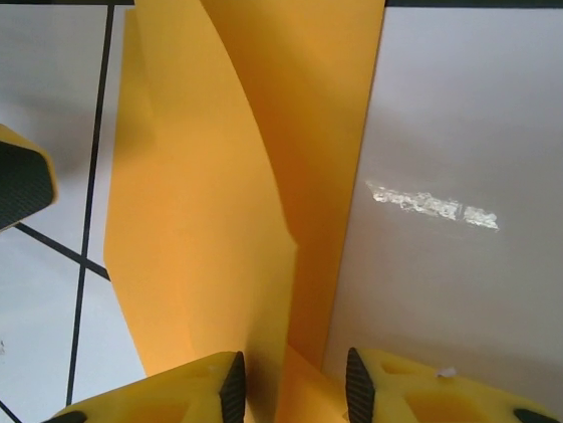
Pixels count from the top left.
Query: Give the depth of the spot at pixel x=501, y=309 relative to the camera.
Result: Approximately 82 millimetres.
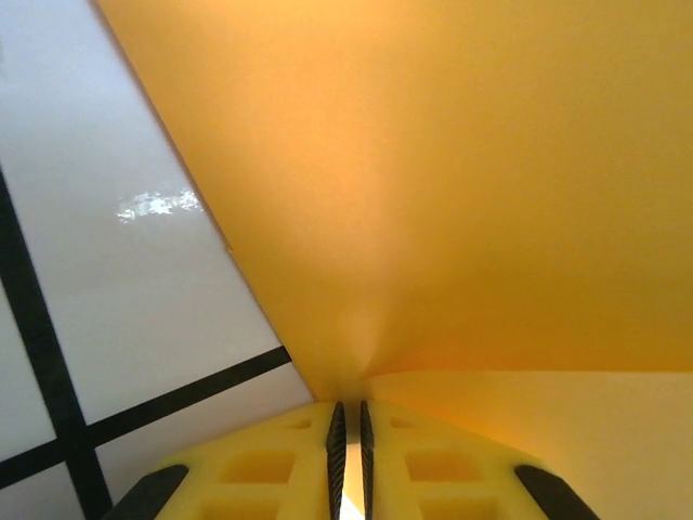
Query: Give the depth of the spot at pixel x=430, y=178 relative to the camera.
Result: Approximately 84 millimetres.
